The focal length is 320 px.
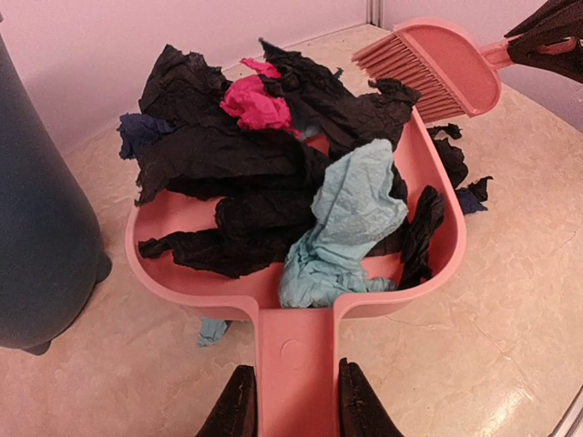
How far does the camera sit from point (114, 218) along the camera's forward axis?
1.175ft

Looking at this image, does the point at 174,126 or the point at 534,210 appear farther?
the point at 534,210

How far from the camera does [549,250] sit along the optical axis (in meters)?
0.26

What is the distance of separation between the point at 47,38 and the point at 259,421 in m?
0.59

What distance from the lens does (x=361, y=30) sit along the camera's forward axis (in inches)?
25.53

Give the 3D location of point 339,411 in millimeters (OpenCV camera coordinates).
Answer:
(12, 48, 70)

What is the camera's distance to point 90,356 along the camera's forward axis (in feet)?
0.82

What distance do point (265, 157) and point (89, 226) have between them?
25.1 cm

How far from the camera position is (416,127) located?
0.16 m

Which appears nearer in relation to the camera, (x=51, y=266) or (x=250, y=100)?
(x=250, y=100)

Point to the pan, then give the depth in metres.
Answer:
(187,211), 0.150 metres

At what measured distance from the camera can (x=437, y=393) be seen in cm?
20.7

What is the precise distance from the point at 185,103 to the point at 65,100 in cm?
49.6

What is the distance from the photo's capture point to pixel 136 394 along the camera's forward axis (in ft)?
0.75

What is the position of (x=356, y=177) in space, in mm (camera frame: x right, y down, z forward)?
(20, -13, 101)

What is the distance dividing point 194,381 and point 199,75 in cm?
22.8

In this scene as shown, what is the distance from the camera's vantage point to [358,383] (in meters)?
0.08

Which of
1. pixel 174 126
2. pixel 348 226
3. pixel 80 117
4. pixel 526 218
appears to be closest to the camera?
pixel 348 226
